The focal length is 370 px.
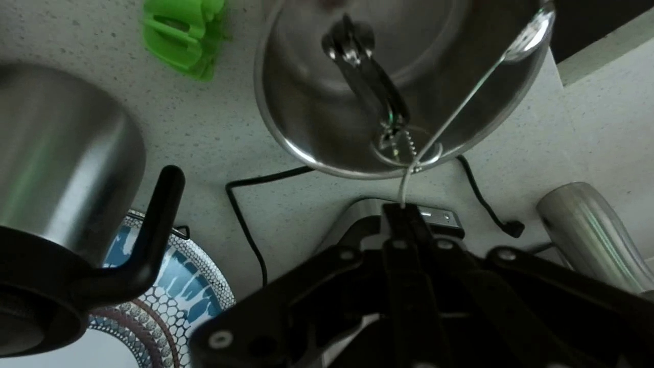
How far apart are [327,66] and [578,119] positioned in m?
0.301

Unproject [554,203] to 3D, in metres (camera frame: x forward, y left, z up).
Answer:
(0.518, -0.310, -0.024)

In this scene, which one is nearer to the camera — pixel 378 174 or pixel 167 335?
pixel 378 174

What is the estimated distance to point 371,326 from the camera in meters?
0.092

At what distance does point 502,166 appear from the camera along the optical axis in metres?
0.468

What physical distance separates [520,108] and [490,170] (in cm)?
9.8

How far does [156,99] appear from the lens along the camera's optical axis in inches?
12.93

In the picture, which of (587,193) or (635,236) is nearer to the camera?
(587,193)

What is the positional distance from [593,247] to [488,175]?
0.160 meters

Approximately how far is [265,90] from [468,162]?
313 mm

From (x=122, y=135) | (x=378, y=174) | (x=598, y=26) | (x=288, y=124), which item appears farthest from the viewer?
(x=598, y=26)

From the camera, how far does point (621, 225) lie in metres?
0.482

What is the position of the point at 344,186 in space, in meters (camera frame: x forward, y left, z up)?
(0.453, -0.017, -0.001)

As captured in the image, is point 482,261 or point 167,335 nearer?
point 482,261

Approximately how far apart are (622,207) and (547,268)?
61.2 centimetres

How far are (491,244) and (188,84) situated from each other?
20.80 inches

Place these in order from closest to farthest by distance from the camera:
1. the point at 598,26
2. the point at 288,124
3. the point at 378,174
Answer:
the point at 288,124, the point at 378,174, the point at 598,26

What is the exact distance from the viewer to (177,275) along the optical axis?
0.468 m

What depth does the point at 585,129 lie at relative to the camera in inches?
17.06

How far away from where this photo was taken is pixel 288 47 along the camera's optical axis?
291 millimetres

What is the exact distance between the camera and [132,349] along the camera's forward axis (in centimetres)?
42.7

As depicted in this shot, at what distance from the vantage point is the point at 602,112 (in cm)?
41.4

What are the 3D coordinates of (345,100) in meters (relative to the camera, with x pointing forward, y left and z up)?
(0.319, -0.013, 0.072)
